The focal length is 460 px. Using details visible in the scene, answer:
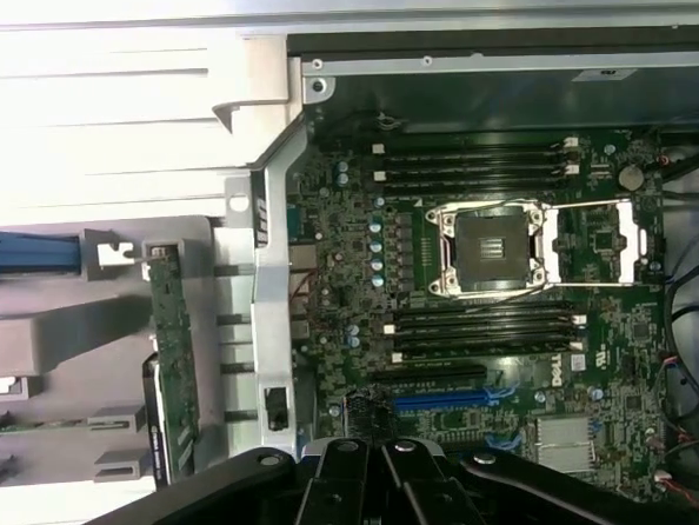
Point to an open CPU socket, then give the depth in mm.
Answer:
(488,250), 362 mm

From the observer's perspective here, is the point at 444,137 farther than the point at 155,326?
Yes

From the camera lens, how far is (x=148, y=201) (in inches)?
14.56

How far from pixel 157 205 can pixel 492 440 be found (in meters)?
0.327

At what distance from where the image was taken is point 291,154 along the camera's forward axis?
0.727 feet

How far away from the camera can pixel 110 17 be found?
0.365 metres

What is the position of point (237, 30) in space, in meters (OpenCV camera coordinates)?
(-0.089, -0.184, 0.368)

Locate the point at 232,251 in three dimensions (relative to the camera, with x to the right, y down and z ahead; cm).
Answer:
(-9.4, -0.9, 37.3)

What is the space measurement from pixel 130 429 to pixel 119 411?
1.9 cm

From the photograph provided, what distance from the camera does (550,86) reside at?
268mm

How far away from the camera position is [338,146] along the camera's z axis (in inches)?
13.99

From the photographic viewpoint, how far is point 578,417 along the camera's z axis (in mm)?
367

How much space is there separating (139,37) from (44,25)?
0.075 metres

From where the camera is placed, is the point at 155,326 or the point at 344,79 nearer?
the point at 344,79

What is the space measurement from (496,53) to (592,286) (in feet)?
0.761

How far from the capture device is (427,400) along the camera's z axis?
362 millimetres

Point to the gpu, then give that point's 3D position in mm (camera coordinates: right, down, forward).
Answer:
(174, 360), at (-119, 67, 312)

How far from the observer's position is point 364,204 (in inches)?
14.10

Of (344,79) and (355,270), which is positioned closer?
(344,79)
